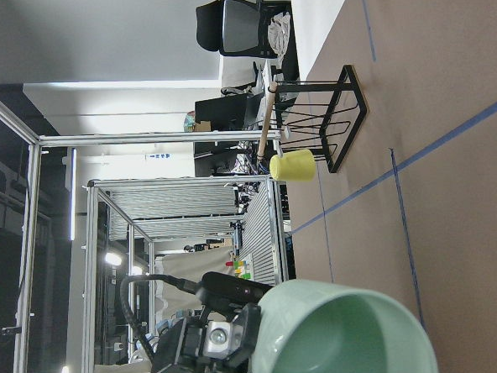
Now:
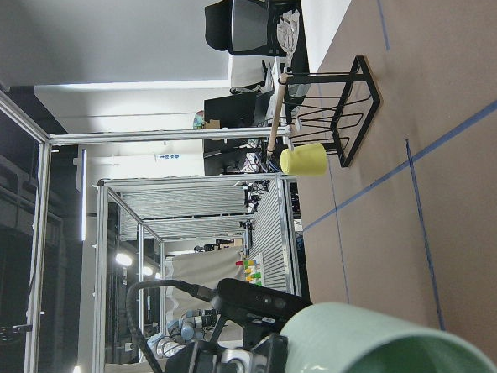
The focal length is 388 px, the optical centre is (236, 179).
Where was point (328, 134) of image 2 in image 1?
[317, 141]
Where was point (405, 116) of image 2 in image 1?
[391, 126]
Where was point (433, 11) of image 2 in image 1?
[417, 27]
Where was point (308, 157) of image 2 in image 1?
[297, 163]
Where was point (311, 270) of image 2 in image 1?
[300, 272]
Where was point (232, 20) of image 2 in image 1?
[224, 21]
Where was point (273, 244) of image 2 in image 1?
[262, 245]
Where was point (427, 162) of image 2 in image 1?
[411, 172]
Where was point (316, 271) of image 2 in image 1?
[304, 273]
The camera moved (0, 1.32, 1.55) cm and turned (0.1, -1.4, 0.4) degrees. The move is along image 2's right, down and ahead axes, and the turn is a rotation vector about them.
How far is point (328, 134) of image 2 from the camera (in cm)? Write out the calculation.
In image 1: (317, 141)
Lens distortion: small
Corrected for the turn = (317, 141) rotated by (-0.1, 1.4, -0.4) degrees = (327, 141)
Parallax in y = 141 - 134 = 7 px, too small to triangulate
Depth ~ 104.0 cm
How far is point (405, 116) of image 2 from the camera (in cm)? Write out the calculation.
In image 1: (391, 126)
Lens distortion: small
Corrected for the turn = (391, 126) rotated by (-0.1, 1.4, -0.4) degrees = (402, 125)
Parallax in y = 125 - 116 = 9 px, too small to triangulate
Depth ~ 63.6 cm
